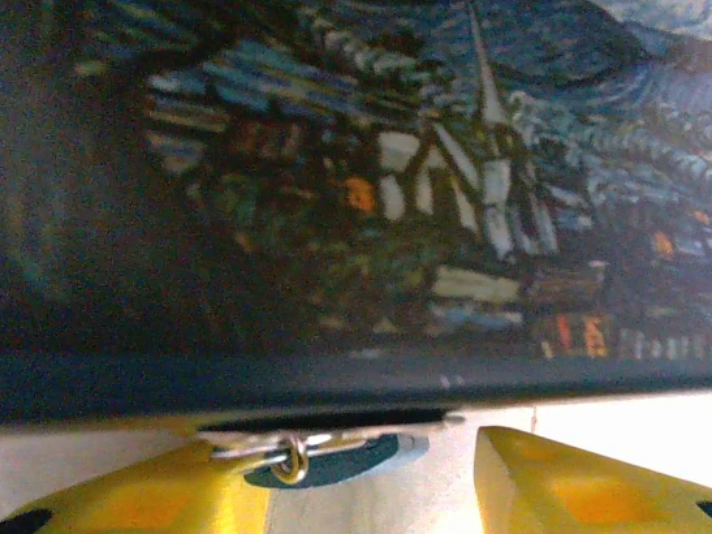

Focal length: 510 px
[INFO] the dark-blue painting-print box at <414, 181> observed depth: 4.2 cm
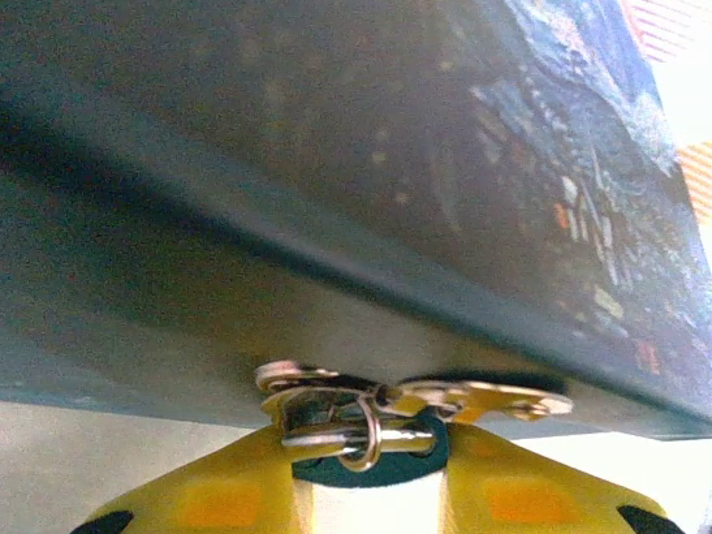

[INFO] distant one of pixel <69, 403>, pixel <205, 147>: pixel <69, 403>
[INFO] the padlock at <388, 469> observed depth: 8.1 cm
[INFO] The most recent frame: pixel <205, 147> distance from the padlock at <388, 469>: 6.3 cm
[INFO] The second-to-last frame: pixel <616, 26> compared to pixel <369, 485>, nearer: pixel <616, 26>
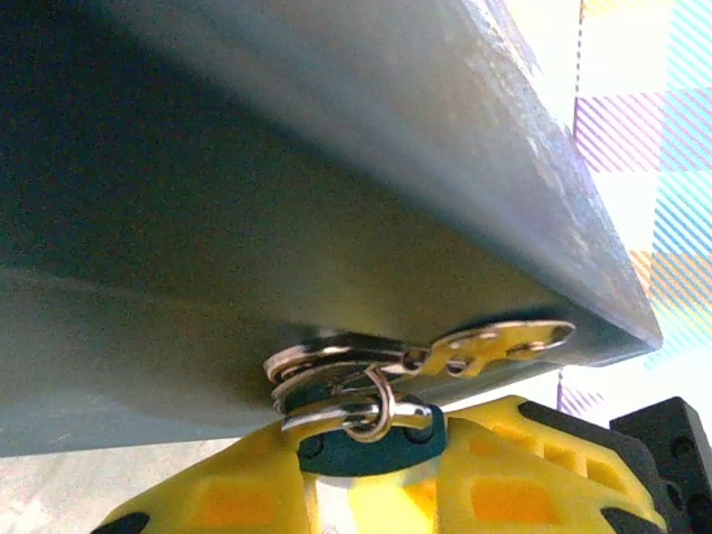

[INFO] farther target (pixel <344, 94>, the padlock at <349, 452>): the padlock at <349, 452>
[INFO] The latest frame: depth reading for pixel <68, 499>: 13.7 cm
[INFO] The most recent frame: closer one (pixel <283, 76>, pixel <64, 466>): pixel <283, 76>
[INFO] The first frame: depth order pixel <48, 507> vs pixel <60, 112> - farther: pixel <48, 507>
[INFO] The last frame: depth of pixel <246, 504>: 6.9 cm
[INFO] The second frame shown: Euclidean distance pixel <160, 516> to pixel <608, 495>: 5.6 cm
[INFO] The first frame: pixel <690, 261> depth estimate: 5.6 cm
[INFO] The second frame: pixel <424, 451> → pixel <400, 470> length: 0.5 cm
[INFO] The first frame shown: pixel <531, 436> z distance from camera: 8.3 cm
